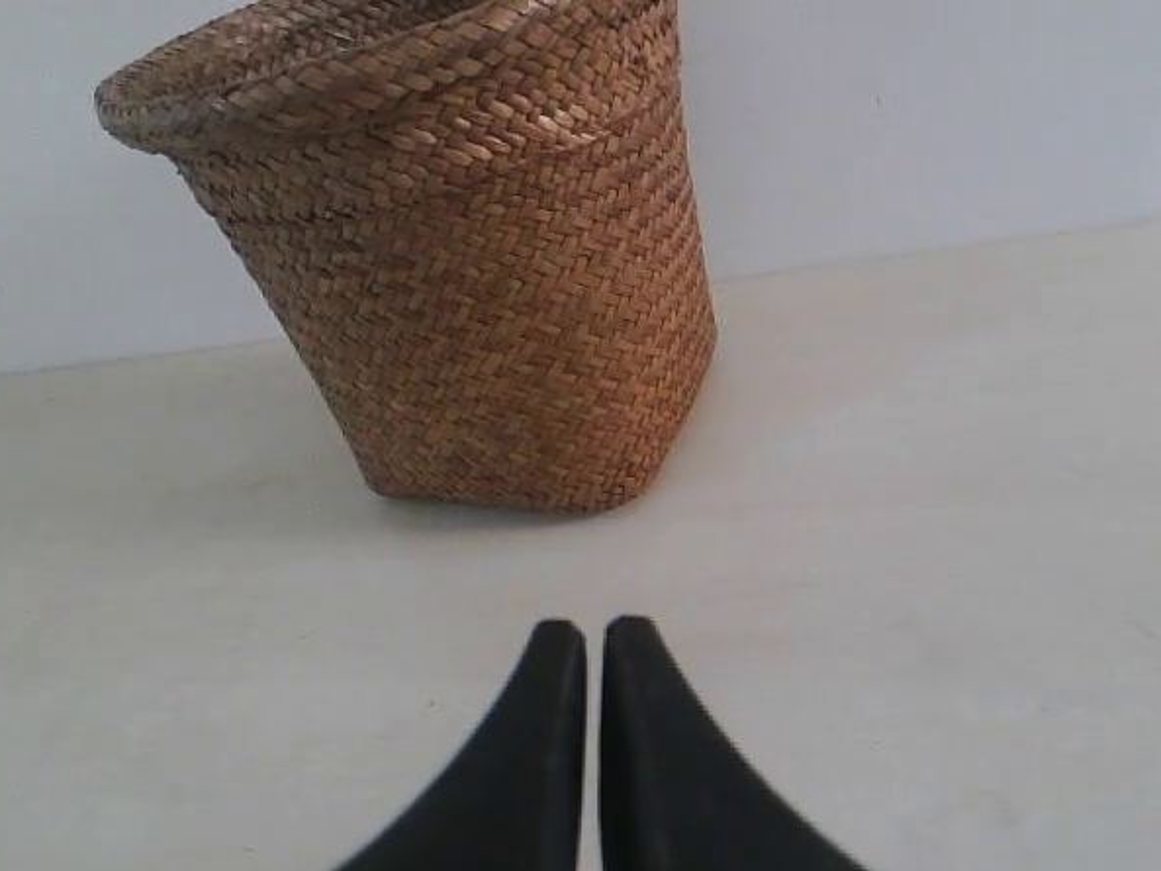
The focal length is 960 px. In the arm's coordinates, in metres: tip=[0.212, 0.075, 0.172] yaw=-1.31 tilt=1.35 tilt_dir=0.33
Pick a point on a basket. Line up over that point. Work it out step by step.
Basket: pixel (447, 257)
Spot straight below the gripper: below the image
Offset right in the image ~ -0.069 m
Offset up in the image ~ 0.265 m
Image right, in the arm's axes = (cos(yaw), sin(yaw)) = (cos(-1.31), sin(-1.31)) = (0.258, -0.966)
Image up, in the arm's axes = (-sin(yaw), cos(yaw)) = (0.966, 0.258)
Move = offset right * image right + offset up * image up = -0.069 * (0.258, -0.966) + 0.265 * (0.966, 0.258) = (0.238, 0.135) m
New position = tip + move = (0.212, 0.075) + (0.238, 0.135) = (0.450, 0.210) m
Distance to move = sqrt(0.238**2 + 0.135**2) = 0.274 m
Lined up already (within 0.02 m)? 0.274 >= 0.02, so no
